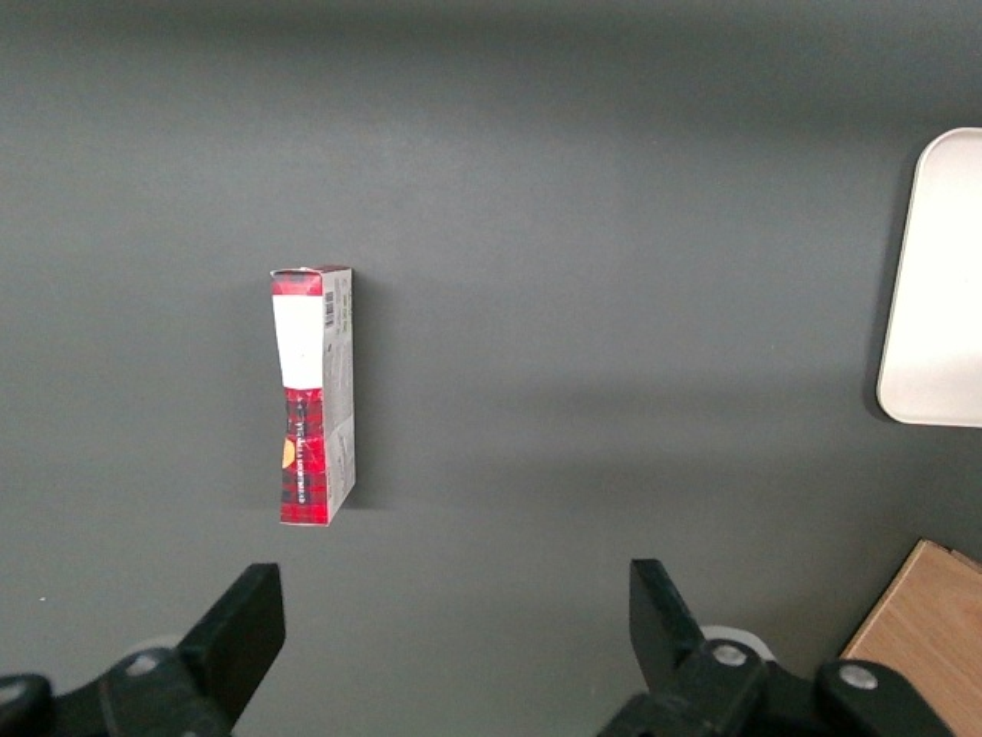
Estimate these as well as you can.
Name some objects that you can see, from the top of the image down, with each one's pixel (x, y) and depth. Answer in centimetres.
red and white box: [312, 307]; 43.0 cm
white plastic tray: [932, 366]; 53.7 cm
brown wooden box: [927, 627]; 53.0 cm

